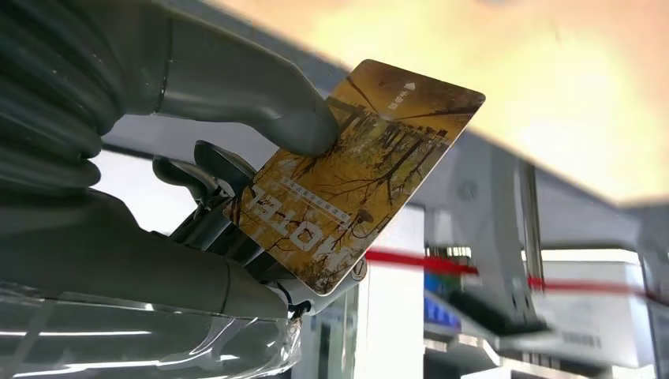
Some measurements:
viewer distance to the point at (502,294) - 120.7 cm.
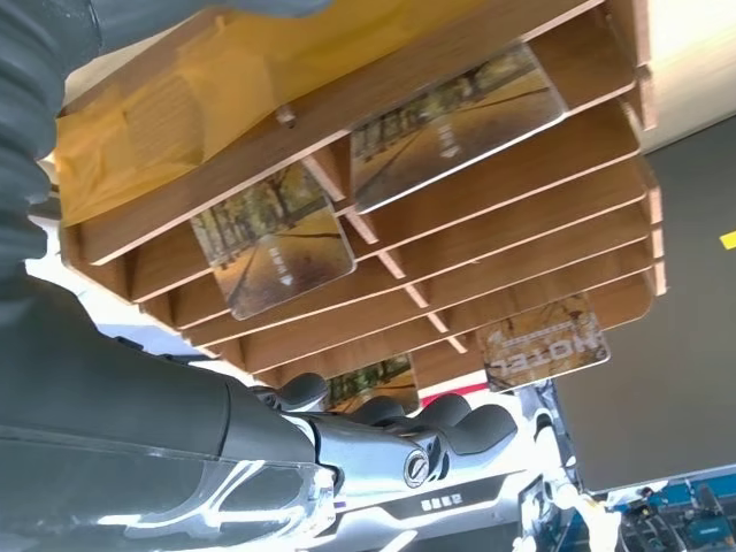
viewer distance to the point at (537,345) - 22.6 cm.
